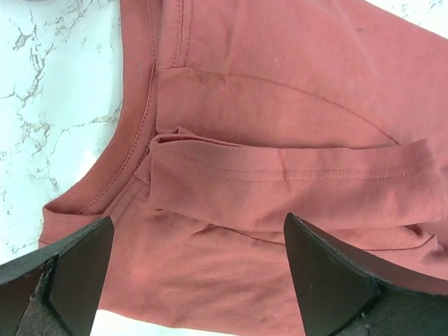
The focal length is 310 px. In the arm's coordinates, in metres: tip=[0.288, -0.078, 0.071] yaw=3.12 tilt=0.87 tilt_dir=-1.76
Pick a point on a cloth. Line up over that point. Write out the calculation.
Cloth: at (270, 106)
Where the gripper would land: (182, 212)
Error right in the image ≈ 0.059 m
Error up in the image ≈ 0.070 m
Image right, in the arm's axes = (cos(yaw), sin(yaw)) = (cos(3.12), sin(3.12)) = (-1.000, 0.022)
Image up, in the arm's axes = (-sin(yaw), cos(yaw)) = (-0.022, -1.000)
Move = error right * image right + error up * image up = 0.059 * (-1.000, 0.022) + 0.070 * (-0.022, -1.000) = (-0.061, -0.069) m
New position = tip + move = (0.288, -0.078) + (-0.061, -0.069) = (0.227, -0.147) m
Length of the move = sqrt((-0.061)^2 + (-0.069)^2) = 0.092 m
Lined up already (within 0.02 m)? 0.092 >= 0.02, so no
